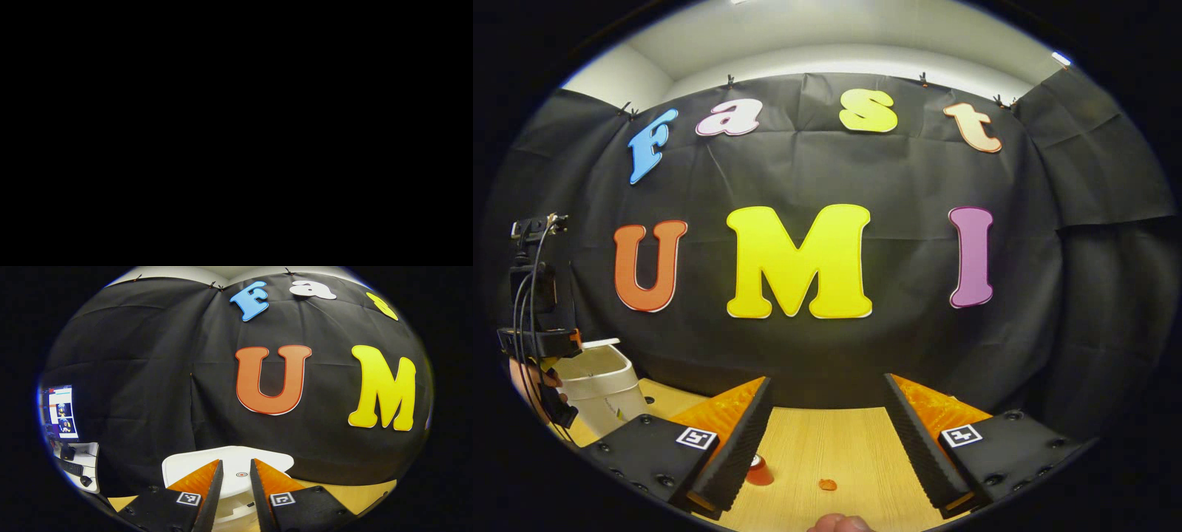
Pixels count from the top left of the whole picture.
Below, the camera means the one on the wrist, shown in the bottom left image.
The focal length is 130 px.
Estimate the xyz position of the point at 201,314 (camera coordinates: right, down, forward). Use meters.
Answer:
(-0.221, -0.592, 0.632)

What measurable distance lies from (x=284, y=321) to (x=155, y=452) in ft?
3.242

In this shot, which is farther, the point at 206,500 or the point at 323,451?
the point at 323,451

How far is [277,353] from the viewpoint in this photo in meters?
0.446

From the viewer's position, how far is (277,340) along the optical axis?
44.7 centimetres

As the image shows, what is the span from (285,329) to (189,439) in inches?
30.68

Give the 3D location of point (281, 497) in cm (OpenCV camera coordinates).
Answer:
(2.7, 6.9, 5.6)

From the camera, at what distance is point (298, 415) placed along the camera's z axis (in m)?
0.401

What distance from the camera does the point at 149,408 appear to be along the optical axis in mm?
576

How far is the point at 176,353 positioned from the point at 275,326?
509mm

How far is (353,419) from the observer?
280mm

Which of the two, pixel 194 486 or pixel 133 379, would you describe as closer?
pixel 194 486

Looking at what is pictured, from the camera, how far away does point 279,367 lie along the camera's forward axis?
0.441m

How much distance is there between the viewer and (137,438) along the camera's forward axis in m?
0.550

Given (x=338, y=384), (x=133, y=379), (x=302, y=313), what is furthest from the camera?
(x=133, y=379)

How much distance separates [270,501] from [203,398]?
24.39 inches

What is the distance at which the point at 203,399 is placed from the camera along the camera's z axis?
2.106 ft
